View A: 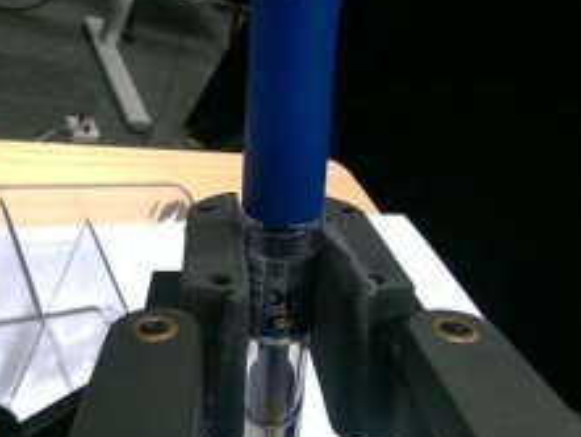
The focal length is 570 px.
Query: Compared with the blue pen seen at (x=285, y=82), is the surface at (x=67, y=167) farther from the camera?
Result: Yes
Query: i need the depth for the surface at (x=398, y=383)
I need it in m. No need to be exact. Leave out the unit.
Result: 0.08
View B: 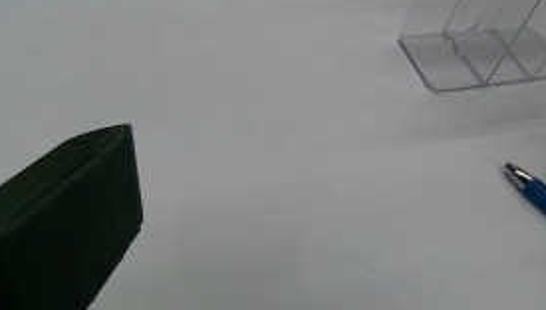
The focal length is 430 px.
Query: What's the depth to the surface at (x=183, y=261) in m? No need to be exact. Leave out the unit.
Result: 0.20
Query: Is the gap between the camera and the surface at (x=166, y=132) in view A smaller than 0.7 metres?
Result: No
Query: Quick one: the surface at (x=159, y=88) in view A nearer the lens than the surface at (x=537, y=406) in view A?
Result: No
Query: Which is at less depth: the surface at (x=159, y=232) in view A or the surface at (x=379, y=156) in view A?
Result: surface at (x=159, y=232) in view A
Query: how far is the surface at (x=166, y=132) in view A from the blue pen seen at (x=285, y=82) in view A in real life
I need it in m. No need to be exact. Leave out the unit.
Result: 1.53
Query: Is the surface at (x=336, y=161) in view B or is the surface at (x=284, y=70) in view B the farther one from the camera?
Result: surface at (x=284, y=70) in view B
